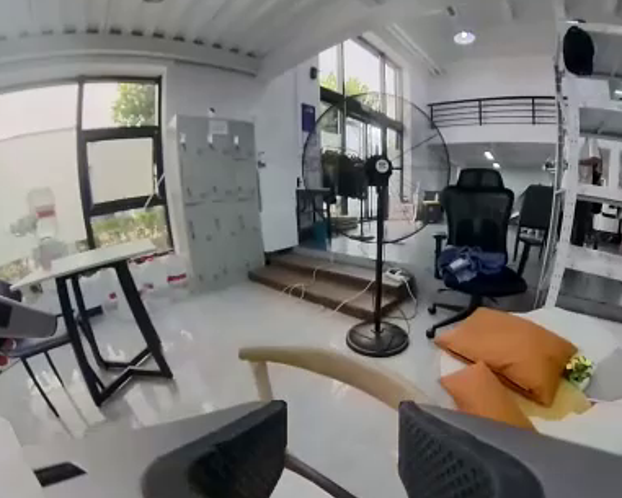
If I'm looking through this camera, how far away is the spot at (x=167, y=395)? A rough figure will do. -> 123 centimeters.
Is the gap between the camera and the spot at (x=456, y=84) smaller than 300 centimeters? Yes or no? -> No.
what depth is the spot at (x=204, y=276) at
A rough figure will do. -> 289 centimeters.
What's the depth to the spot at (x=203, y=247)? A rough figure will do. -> 284 centimeters.
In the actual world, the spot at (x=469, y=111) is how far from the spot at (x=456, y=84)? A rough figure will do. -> 104 centimeters.
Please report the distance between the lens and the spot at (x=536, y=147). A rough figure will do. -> 562 centimeters.
